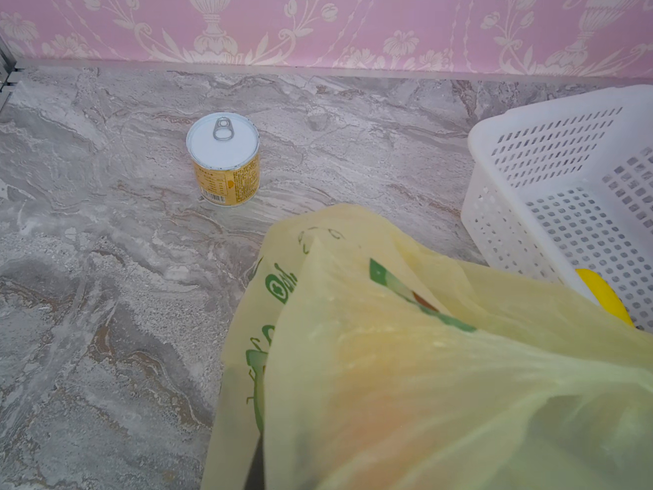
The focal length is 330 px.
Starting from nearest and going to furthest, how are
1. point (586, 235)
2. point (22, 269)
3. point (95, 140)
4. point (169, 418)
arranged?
point (169, 418) → point (22, 269) → point (95, 140) → point (586, 235)

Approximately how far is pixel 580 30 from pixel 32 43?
0.813 m

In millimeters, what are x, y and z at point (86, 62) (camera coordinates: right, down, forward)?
(-356, -252, 449)

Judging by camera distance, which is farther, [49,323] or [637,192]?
[637,192]

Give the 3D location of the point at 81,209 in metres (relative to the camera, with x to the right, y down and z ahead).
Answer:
(-0.271, -0.036, 0.336)

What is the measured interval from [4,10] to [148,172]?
314 millimetres

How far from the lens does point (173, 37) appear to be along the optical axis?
0.461 metres

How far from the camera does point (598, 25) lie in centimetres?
54.2

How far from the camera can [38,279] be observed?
0.296 metres

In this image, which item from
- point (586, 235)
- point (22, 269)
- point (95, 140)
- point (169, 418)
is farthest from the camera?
point (586, 235)

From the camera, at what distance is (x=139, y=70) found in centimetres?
44.8

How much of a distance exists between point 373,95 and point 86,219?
405 mm

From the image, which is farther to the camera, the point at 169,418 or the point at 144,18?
the point at 144,18

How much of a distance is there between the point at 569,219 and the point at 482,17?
29.2 cm

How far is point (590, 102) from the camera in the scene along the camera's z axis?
38.4 centimetres

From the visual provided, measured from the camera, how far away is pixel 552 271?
0.928 ft

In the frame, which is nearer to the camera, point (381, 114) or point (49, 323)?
point (49, 323)

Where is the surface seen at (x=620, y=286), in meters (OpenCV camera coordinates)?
(0.312, 0.041, 0.404)

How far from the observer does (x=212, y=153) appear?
0.325 m

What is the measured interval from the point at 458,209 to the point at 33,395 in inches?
18.33

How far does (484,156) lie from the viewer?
320 mm

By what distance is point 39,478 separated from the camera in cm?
23.2

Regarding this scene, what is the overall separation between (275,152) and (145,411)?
298 mm
